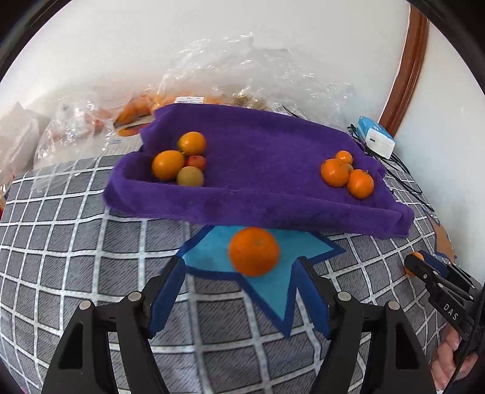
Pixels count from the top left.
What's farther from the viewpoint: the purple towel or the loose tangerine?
the purple towel
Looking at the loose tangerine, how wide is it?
~1.5 inches
